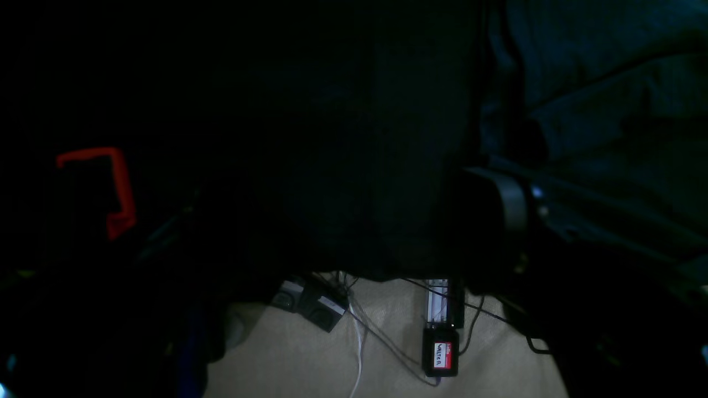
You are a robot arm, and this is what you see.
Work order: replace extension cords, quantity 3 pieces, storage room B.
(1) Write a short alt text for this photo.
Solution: A dim view past dark shapes and dark fabric to small devices and cables on a pale surface.
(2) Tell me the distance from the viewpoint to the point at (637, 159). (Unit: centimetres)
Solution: About 19.4 centimeters.
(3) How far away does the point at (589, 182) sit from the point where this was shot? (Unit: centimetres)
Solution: Estimated at 18.9 centimeters.
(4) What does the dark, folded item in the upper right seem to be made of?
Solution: It seems to be made of fabric.
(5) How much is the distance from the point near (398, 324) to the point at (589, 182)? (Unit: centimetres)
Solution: I'd say 85.0 centimeters.
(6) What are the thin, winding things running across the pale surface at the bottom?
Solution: Cables
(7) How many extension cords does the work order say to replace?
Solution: The work order says to replace 3 pieces.
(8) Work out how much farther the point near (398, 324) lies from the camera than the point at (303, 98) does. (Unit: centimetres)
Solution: 76.8 centimeters more distance.
